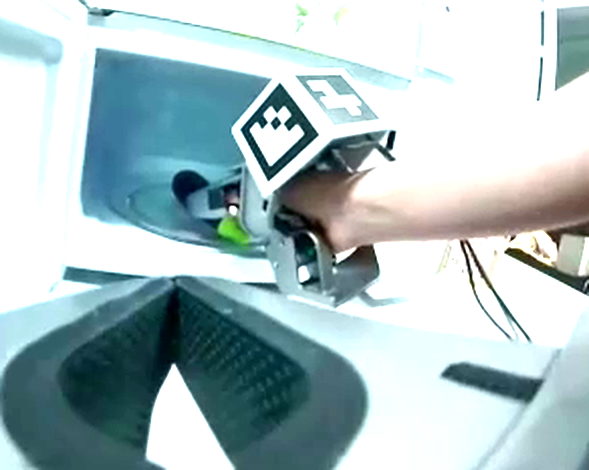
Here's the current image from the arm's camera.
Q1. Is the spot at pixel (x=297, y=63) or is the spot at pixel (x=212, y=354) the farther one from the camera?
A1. spot at pixel (x=297, y=63)

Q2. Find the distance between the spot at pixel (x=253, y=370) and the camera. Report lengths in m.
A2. 0.09

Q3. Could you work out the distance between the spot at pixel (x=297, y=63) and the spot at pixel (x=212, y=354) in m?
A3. 0.24

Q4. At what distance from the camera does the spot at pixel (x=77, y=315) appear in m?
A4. 0.07

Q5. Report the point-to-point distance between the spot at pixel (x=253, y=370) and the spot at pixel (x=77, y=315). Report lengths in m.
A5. 0.05

